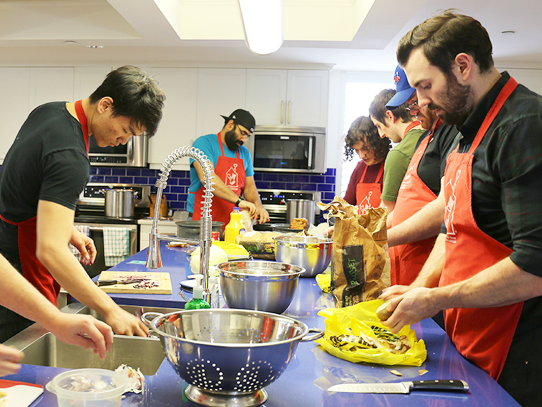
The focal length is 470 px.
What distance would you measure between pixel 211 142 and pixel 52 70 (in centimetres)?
237

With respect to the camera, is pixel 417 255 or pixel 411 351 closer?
pixel 411 351

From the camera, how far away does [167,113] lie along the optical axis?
497 centimetres

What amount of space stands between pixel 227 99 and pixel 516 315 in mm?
4097

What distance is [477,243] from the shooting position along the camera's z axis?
125cm

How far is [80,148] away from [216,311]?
0.78 meters

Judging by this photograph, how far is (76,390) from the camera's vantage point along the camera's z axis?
84cm

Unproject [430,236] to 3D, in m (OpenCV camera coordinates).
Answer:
(0.63, 0.13, 1.87)

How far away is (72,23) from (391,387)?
430 centimetres

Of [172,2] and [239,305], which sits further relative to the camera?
[172,2]

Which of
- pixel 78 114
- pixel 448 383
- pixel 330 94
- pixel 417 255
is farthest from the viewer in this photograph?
pixel 330 94

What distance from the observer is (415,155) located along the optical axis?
211cm

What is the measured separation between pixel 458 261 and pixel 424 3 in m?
2.42

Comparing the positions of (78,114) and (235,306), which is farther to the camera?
(78,114)

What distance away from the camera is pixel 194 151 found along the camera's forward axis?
126 centimetres

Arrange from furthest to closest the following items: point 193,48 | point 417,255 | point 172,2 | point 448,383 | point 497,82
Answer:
point 193,48
point 172,2
point 417,255
point 497,82
point 448,383

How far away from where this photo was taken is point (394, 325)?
1188 mm

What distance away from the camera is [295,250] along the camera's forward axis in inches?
75.6

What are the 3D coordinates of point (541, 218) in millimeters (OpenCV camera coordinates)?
(601, 33, 1045)

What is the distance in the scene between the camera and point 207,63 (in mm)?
4906

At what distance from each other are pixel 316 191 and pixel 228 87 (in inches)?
57.1

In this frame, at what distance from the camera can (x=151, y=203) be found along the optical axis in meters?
5.16

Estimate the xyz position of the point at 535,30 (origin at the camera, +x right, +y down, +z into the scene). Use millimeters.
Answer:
(2083, -1364, 3707)
